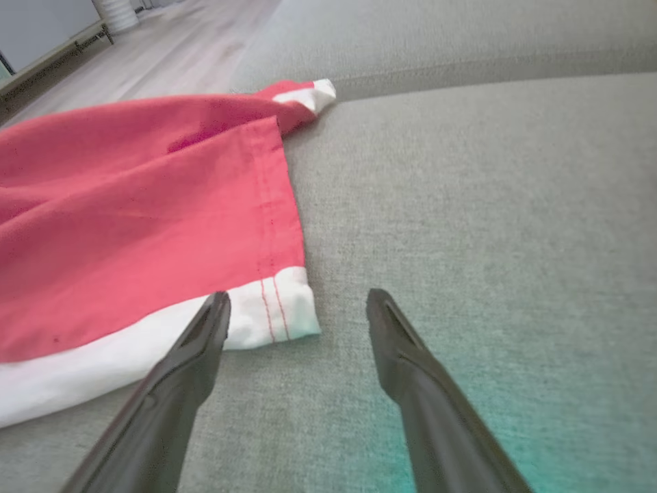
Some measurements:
How much distance separates the camera from the point at (282, 389)? In this image, the depth of the point at (282, 389) is roughly 11 cm.
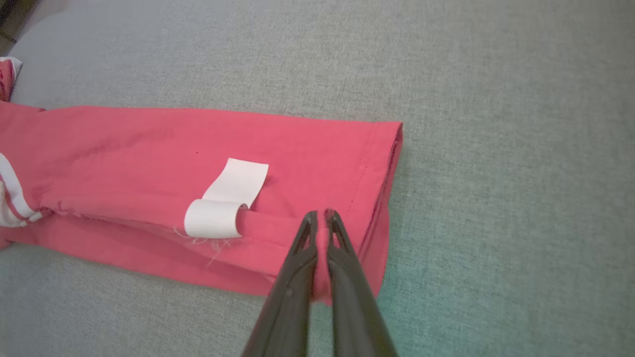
How much distance separates the camera from the point at (77, 15)? In this image, the depth of the point at (77, 15) is roughly 34 cm.
